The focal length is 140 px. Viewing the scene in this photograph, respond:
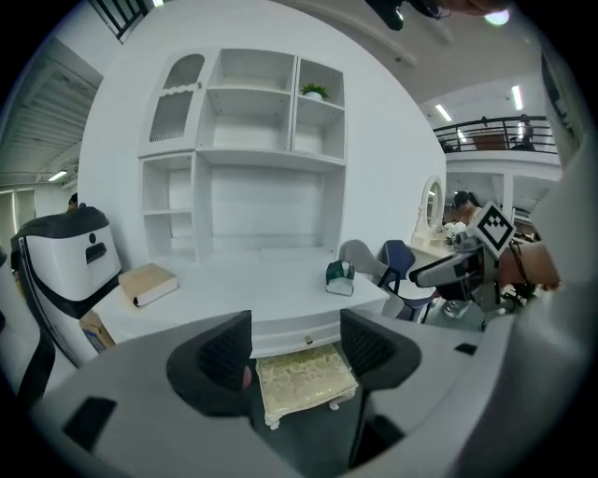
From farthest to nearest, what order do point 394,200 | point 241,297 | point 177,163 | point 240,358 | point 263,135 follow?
1. point 394,200
2. point 263,135
3. point 177,163
4. point 241,297
5. point 240,358

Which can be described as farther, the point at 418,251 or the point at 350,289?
the point at 418,251

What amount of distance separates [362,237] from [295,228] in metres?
0.571

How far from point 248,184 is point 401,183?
131.2 centimetres

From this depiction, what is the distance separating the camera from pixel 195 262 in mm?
581

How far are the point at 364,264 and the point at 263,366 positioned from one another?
0.996 metres

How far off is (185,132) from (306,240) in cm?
88.0

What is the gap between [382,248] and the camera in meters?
1.185

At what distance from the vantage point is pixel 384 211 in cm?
110.2

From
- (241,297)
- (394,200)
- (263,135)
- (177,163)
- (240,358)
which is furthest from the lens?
(394,200)

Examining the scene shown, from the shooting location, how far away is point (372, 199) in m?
1.035

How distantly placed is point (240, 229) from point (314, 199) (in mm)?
509

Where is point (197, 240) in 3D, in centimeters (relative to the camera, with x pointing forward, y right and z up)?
(55.6, -44.9, 0.0)

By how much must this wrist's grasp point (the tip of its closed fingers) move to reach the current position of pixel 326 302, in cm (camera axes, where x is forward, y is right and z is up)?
(29.1, 7.9, -13.6)

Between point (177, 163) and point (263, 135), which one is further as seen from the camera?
point (263, 135)

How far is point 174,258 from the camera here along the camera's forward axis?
598mm

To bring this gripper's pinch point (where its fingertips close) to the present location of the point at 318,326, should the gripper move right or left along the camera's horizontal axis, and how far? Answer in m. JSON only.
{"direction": "right", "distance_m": 0.052}

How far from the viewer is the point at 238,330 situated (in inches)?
2.84

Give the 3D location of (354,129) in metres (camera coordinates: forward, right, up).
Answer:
(0.846, 0.422, 0.828)

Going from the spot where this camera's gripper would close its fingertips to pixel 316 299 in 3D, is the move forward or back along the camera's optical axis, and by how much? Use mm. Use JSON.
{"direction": "forward", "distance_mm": 307}

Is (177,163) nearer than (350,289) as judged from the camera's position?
No

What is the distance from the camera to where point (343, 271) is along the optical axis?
448mm

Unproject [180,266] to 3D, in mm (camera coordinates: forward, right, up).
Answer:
(527, -530, -119)

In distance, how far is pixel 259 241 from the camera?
862 millimetres

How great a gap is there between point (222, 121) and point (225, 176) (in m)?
0.344

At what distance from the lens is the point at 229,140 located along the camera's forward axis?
26.36 inches

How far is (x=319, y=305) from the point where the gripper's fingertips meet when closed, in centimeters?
31.4
